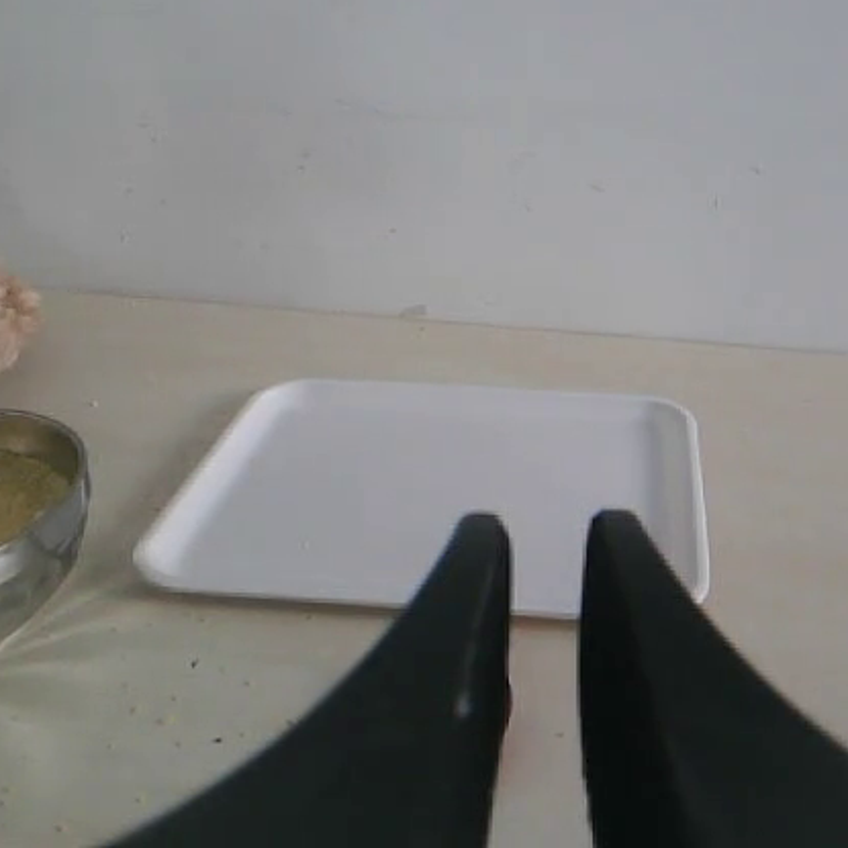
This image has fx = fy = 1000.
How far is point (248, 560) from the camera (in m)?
0.469
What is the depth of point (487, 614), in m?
0.091
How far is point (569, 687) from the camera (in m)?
0.402
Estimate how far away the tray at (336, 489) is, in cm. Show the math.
Physical size ~ 26.0 cm
Edges: (185, 482), (703, 513)
Size in the image = sqrt((703 - 185)**2 + (513 - 482)**2) = 519 px
Depth = focal length * physical size / size in the image = 1000 * 26.0 / 519 = 50.1 cm
